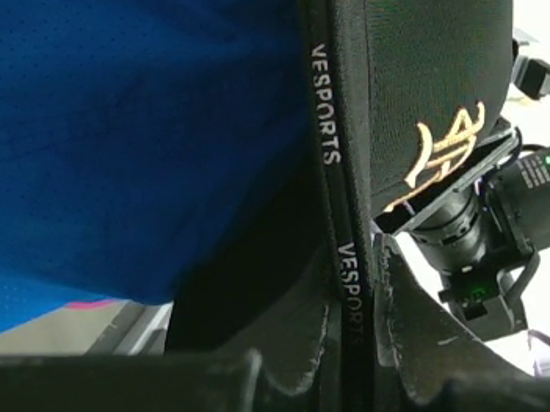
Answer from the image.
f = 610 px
Need depth of the spot at (458, 343) from the camera.
[A] 4.7 cm
[B] 1.5 cm
[C] 2.7 cm
[D] 8.2 cm
Answer:
[D] 8.2 cm
Which is closest to the camera between the spot at (447, 292) and the spot at (237, 274)?
[A] the spot at (447, 292)
[B] the spot at (237, 274)
Answer:
[B] the spot at (237, 274)
Could you tell me how far apart the spot at (229, 273) and the spot at (223, 16) really are?
[A] 4.6 cm
[B] 2.4 cm
[C] 8.7 cm
Answer:
[C] 8.7 cm
Give the depth of the spot at (223, 16) relative to the camera.
[A] 20.4 cm
[B] 10.9 cm
[C] 5.8 cm
Answer:
[A] 20.4 cm
Find the distance between the spot at (229, 273) and the camera.
[A] 21.4 cm
[B] 15.1 cm
[C] 7.5 cm
[D] 10.7 cm
Answer:
[A] 21.4 cm
